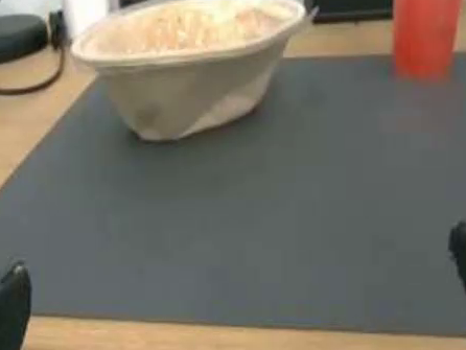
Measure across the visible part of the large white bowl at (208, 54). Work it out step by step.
Real span ≈ 16.8 cm
Opposite edges: (105, 88), (303, 24)
Span in pixels = √((303 - 105)² + (88 - 24)²) = 208 px
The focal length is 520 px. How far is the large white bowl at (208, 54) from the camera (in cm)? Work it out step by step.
Distance from the camera = focal length × real span / span in pixels = 520 × 16.8 / 208 = 42.0 cm
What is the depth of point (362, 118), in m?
0.448
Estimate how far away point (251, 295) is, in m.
0.278
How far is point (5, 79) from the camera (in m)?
0.650
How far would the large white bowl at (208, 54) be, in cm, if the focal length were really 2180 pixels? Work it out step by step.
Distance from the camera = focal length × real span / span in pixels = 2180 × 16.8 / 208 = 176.1 cm
